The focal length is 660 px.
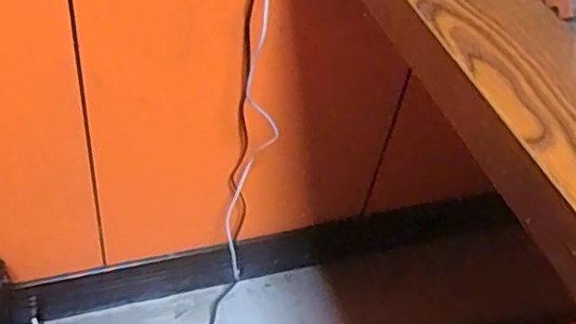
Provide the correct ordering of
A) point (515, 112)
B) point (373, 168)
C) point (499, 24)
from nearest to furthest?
point (515, 112), point (499, 24), point (373, 168)

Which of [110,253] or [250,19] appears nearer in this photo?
[250,19]

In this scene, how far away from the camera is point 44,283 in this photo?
3.315ft

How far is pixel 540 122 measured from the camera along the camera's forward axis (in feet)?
1.230

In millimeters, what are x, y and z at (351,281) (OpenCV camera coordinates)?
(98, 191, 1107)

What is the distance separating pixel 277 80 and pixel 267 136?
70mm

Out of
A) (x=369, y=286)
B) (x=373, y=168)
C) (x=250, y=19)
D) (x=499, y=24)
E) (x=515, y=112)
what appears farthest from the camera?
(x=369, y=286)

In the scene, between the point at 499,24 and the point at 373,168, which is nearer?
the point at 499,24

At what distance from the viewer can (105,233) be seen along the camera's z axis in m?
0.994

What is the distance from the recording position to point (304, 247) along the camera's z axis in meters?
1.114

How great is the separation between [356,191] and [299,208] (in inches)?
3.60

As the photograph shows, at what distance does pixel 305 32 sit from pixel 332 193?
1.139 ft

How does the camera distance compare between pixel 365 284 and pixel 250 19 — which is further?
pixel 365 284

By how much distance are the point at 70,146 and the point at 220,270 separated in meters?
0.319

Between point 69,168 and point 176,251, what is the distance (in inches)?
8.32

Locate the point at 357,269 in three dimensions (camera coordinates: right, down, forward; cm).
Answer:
(10.8, 17.2, 110.9)

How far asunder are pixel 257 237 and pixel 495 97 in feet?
2.415

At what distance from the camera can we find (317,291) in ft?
3.649

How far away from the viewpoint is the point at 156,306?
108.4cm

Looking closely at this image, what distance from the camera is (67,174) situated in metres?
0.978

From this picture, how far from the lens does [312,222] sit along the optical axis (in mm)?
1086

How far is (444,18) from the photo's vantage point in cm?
42.6

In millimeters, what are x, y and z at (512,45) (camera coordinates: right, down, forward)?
(136, -73, 417)
